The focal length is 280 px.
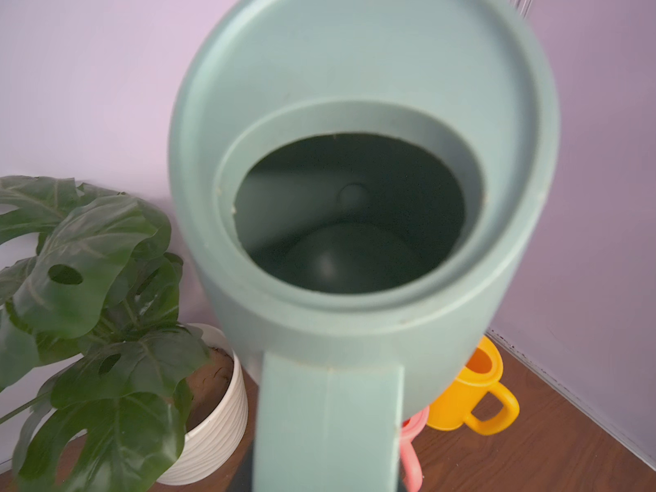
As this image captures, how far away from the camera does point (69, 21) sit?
0.275 metres

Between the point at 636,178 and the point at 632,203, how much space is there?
42mm

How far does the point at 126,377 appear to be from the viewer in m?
0.230

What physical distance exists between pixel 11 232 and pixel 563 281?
885 millimetres

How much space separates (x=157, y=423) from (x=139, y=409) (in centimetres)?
2.0

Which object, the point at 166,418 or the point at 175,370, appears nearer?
the point at 166,418

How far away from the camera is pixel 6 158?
0.942ft

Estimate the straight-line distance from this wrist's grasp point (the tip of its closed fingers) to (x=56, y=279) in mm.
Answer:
204

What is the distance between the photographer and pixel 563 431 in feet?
1.817

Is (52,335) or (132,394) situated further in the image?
(132,394)

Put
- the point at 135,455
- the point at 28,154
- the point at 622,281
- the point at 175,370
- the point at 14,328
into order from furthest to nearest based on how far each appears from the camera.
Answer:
the point at 622,281, the point at 28,154, the point at 175,370, the point at 135,455, the point at 14,328

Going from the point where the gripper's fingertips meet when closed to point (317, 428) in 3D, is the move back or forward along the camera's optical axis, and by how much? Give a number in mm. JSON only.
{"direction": "back", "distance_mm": 41}

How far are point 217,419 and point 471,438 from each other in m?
0.482

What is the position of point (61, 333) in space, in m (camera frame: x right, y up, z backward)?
(-0.177, -0.054, -0.170)

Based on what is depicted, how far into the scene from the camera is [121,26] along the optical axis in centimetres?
29.8

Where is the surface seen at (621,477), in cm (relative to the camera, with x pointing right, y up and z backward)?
(52.1, -38.3, -49.2)

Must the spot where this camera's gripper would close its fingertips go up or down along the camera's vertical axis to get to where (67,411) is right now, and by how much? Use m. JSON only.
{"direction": "down", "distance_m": 0.070}

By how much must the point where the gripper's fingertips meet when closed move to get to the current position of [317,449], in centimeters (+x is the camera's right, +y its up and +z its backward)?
(0.3, 2.1, 4.2)

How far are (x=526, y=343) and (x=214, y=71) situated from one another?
2.888 ft

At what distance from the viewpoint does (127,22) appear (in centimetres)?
29.9

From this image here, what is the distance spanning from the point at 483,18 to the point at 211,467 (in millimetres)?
538

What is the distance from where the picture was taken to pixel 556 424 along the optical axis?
22.28 inches

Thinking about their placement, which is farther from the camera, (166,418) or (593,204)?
(593,204)

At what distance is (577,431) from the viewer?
55.8cm

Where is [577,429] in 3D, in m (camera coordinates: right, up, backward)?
(0.500, -0.345, -0.560)

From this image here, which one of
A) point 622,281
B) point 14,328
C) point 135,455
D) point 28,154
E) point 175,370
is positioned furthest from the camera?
point 622,281

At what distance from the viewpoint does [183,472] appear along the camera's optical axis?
0.360 m
